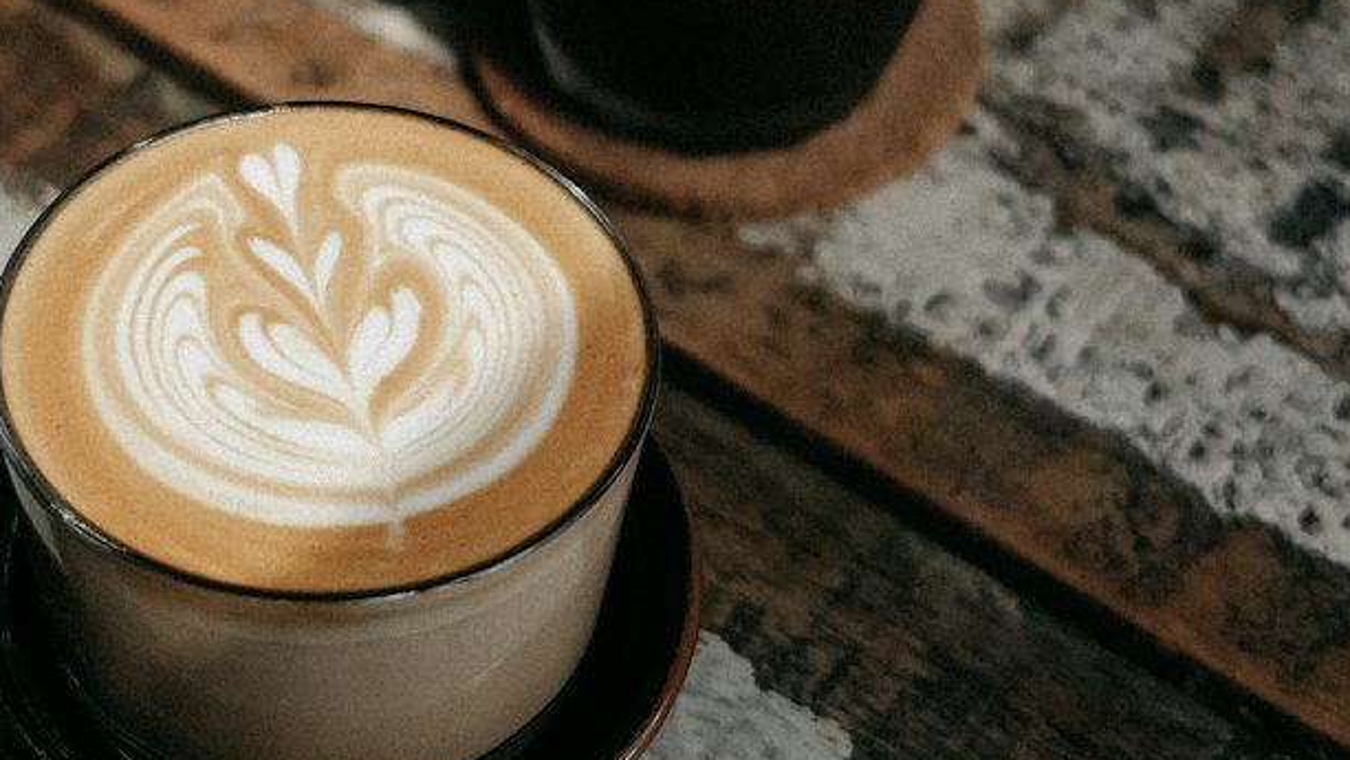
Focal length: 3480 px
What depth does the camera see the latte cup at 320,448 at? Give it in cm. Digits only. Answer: 49.3
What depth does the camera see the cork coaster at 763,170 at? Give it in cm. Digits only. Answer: 60.9
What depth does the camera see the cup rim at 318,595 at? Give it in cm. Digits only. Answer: 46.6
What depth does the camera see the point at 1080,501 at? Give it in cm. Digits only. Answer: 56.2
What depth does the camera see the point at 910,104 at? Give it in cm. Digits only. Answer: 61.9
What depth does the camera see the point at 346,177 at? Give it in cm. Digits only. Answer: 52.9
